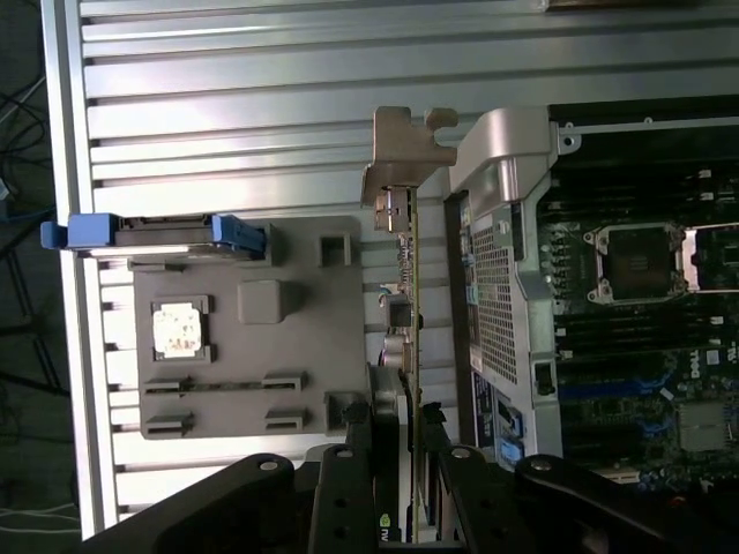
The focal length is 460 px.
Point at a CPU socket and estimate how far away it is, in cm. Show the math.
Pixel: (637, 256)
Endpoints: (596, 265), (681, 261)
Apparent span = sqrt((681 - 596)^2 + (265 - 261)^2) = 85 px
Real span ≈ 8.2 cm
Depth = focal length * real span / apparent span = 460 * 8.2 / 85 = 44.4 cm
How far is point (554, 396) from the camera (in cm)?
27.7
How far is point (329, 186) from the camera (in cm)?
44.2
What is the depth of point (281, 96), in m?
0.442
